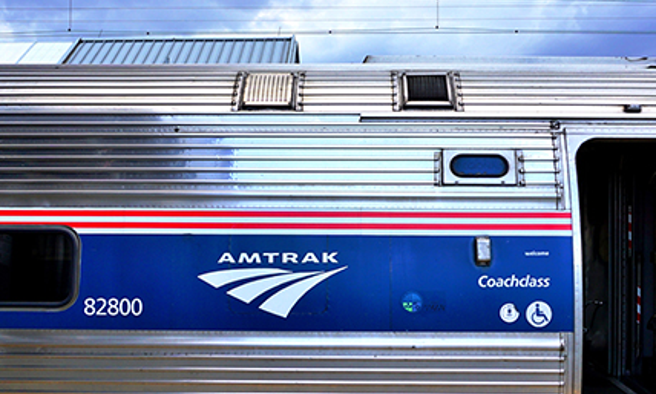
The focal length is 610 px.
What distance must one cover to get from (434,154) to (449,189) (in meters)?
0.25

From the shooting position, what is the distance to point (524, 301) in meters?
3.82

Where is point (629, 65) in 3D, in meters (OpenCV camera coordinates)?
(2.36, -1.03, 4.80)

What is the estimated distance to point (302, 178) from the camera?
13.0ft

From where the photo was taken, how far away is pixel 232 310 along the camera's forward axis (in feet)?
12.7

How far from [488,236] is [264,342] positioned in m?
1.57

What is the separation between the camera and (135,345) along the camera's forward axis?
3.86 metres

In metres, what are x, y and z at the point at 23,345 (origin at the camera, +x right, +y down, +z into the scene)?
(-1.93, 0.95, 3.87)

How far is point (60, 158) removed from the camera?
4.02m

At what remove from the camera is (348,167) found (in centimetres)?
397

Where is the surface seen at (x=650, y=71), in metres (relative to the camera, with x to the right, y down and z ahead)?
(2.31, -0.89, 4.38)

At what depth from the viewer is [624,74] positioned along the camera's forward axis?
4344 millimetres

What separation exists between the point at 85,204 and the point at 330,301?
5.56ft

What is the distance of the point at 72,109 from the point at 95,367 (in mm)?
1697

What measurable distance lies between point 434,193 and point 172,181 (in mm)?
1692

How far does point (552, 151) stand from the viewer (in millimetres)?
3974

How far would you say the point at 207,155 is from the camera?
4005 mm

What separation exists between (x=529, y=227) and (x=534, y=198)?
0.19 metres
